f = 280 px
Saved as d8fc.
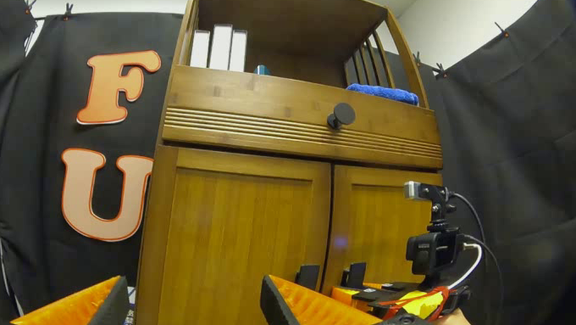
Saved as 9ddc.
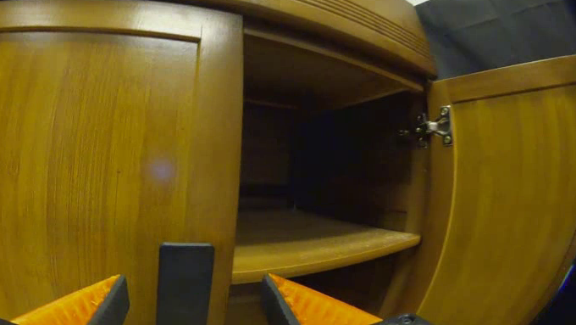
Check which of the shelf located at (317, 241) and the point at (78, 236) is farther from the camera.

The shelf located at (317, 241).

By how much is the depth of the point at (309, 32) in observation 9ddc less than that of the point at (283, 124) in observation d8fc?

206 mm.

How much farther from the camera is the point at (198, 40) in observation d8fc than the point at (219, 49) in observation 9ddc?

361 mm.

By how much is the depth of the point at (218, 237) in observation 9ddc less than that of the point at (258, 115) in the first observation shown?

251 mm.

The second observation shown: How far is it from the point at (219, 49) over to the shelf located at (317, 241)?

256 mm.

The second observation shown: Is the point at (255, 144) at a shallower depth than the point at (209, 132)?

No.

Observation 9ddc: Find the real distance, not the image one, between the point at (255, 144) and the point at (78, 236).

466 mm.

